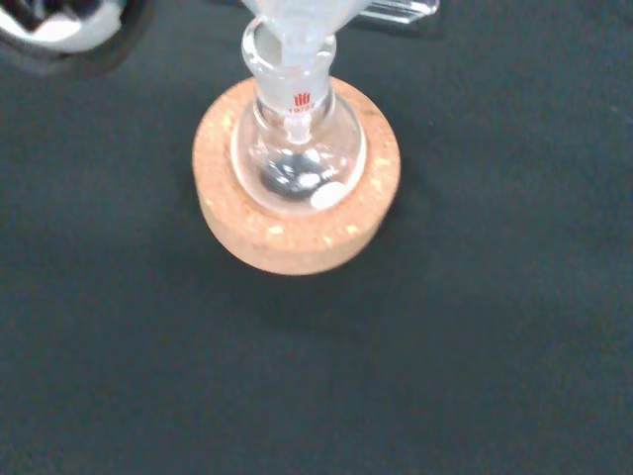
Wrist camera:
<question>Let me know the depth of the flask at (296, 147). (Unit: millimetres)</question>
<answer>204 millimetres</answer>
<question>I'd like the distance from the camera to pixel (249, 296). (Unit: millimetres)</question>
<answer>236 millimetres</answer>
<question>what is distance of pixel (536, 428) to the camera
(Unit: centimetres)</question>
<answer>22.9 centimetres</answer>
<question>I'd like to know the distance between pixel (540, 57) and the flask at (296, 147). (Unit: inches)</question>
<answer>6.1 inches</answer>
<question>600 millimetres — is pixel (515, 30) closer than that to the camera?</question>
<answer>Yes</answer>
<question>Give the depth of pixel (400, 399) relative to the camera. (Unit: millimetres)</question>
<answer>227 millimetres</answer>
